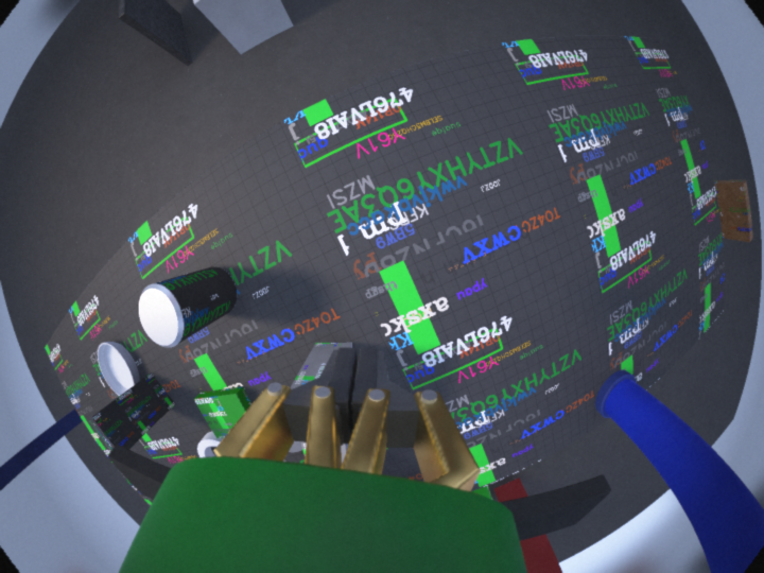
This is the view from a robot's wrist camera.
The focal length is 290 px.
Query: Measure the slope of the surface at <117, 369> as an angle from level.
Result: roughly 2°
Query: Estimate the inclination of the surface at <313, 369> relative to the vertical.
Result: roughly 0°
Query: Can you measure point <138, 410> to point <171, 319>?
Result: roughly 25.6 cm
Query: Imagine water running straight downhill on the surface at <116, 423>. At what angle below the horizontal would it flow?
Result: roughly 90°
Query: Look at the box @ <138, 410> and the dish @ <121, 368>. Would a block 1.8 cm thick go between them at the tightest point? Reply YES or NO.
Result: NO
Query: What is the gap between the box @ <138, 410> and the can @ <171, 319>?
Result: roughly 20.0 cm
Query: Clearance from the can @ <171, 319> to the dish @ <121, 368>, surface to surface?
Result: roughly 21.8 cm
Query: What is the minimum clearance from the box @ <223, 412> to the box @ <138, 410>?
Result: roughly 7.9 cm
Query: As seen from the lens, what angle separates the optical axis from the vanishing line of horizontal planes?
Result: roughly 78°
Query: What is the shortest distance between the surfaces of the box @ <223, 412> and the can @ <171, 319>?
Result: roughly 10.9 cm
